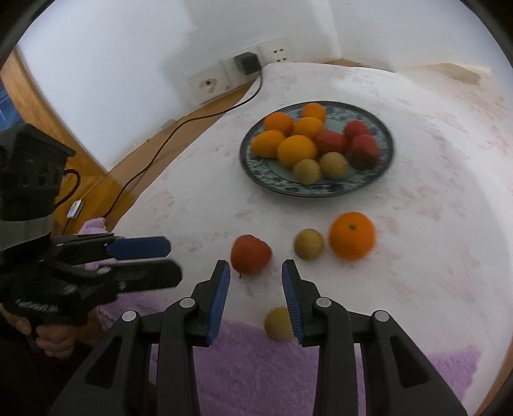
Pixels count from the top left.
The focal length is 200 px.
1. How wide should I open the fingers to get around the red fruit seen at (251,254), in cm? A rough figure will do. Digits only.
3
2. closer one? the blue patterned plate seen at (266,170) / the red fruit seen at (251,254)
red fruit
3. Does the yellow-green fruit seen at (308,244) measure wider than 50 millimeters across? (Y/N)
N.
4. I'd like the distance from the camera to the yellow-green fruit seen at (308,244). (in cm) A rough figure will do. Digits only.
13
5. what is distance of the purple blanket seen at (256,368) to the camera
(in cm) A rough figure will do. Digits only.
11
